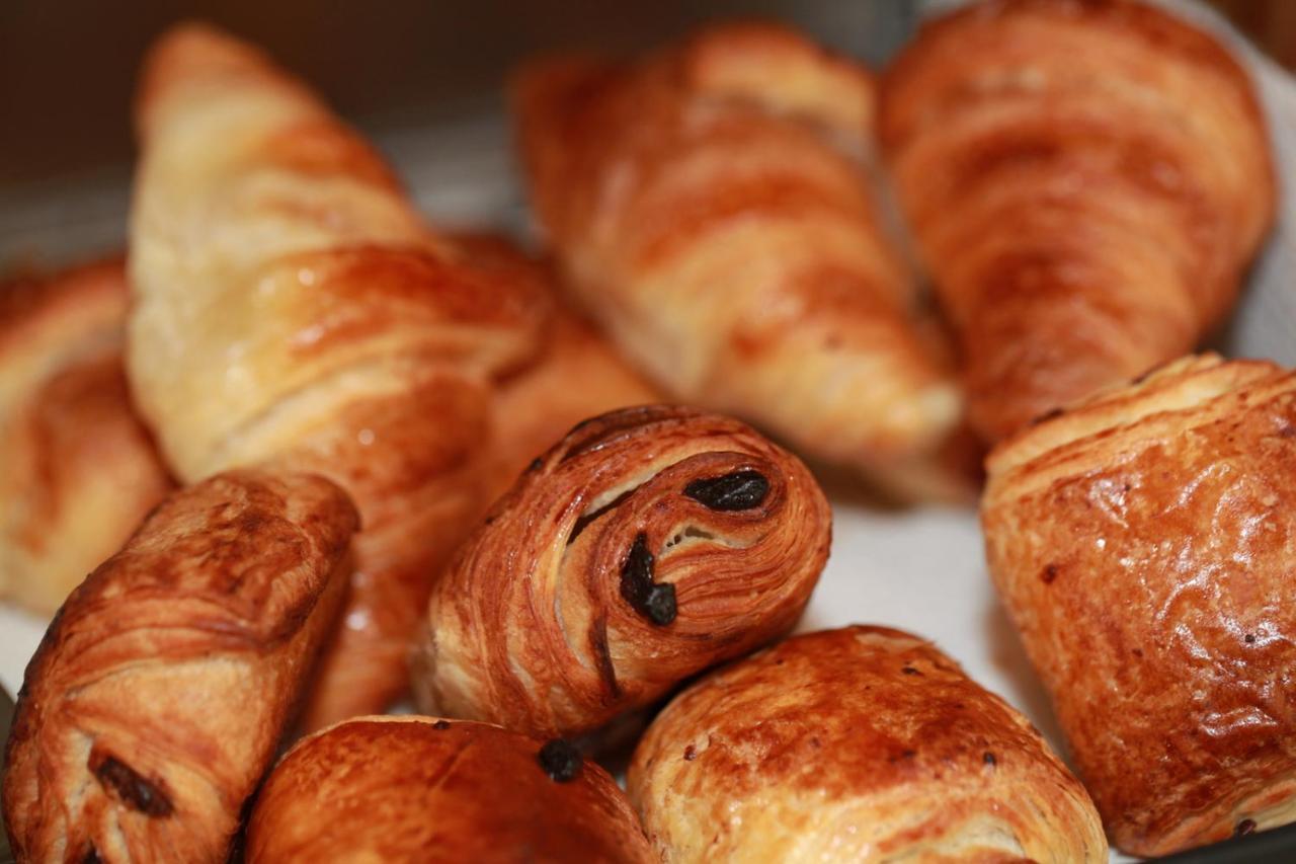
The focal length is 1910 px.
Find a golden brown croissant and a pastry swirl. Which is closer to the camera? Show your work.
Golden brown croissant: at (311, 332), depth ≈ 29.7 cm
Pastry swirl: at (621, 569), depth ≈ 24.5 cm
Comparison: 24.5 < 29.7
Answer: pastry swirl
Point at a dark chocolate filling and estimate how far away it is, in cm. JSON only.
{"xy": [644, 585], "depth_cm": 24.4}
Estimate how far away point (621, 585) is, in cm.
24.5
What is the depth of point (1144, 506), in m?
0.257
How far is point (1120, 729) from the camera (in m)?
0.257
